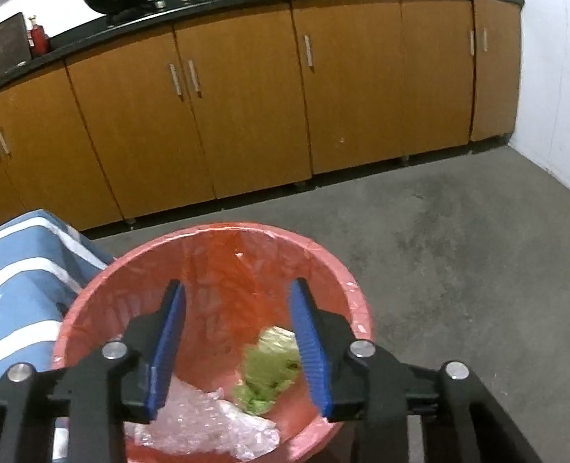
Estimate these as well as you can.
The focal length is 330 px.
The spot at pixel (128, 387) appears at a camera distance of 0.062 meters.
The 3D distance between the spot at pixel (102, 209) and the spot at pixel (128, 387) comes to 1.238 meters.
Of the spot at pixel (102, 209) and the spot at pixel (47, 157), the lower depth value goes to the spot at pixel (47, 157).
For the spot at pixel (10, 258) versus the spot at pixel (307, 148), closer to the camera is the spot at pixel (10, 258).
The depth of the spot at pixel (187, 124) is 0.997 meters.
